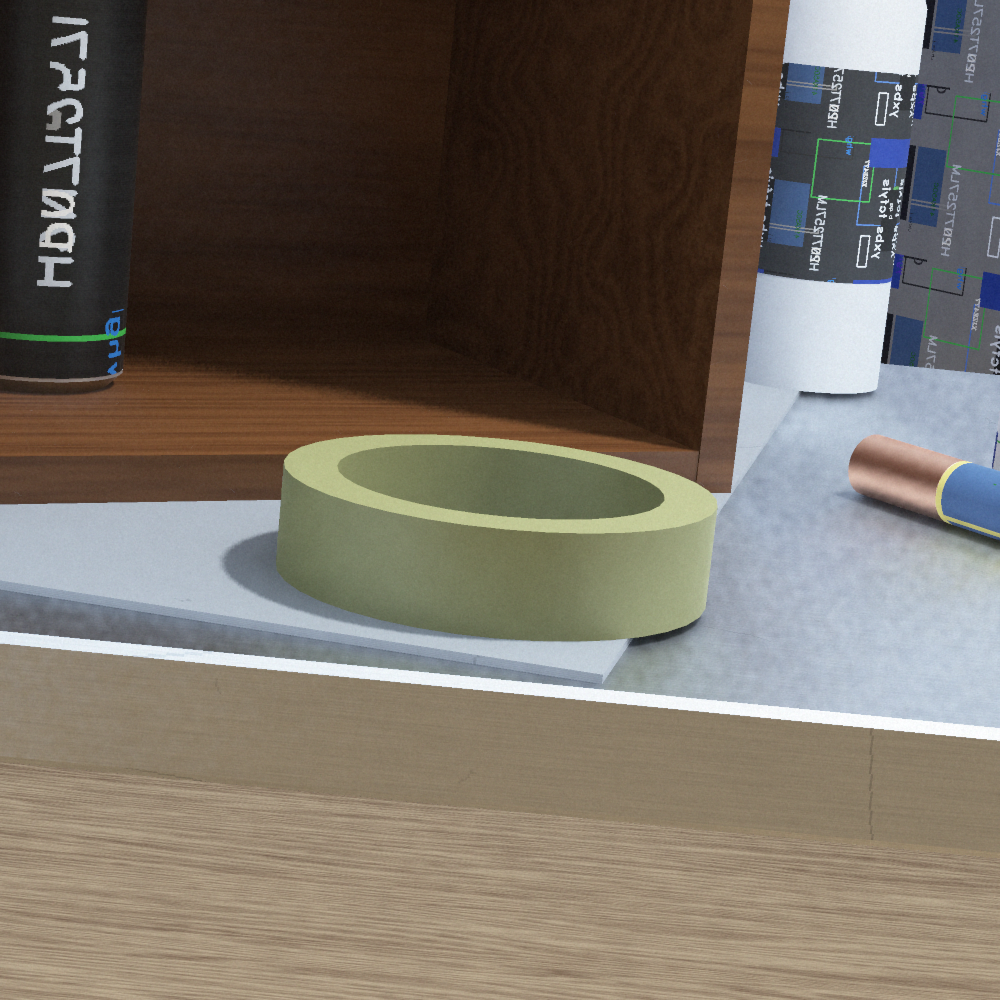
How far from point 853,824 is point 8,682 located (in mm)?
176

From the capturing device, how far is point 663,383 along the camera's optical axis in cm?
71.6

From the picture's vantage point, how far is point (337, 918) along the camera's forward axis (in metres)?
2.260

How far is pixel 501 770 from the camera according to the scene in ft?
1.679

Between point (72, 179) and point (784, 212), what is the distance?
1.001ft

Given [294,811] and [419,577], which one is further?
[294,811]

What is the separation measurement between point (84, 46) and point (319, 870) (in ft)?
5.811

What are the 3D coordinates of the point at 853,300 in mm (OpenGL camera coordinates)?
(127, 71, -893)

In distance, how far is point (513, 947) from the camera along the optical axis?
87.95 inches

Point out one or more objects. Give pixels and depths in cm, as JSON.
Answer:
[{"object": "battery", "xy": [928, 483], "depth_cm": 70.1}]

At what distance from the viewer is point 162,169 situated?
791 millimetres

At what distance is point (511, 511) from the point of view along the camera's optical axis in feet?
2.023

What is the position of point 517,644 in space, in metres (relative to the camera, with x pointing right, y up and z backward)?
(0.004, -0.031, -0.530)

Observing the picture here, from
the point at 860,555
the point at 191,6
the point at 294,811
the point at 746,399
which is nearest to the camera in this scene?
the point at 860,555

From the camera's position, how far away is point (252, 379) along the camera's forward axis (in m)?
0.742

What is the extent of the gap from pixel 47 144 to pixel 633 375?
0.182 metres

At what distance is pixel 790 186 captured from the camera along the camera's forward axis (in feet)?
2.903

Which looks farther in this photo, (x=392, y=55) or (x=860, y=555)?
(x=392, y=55)
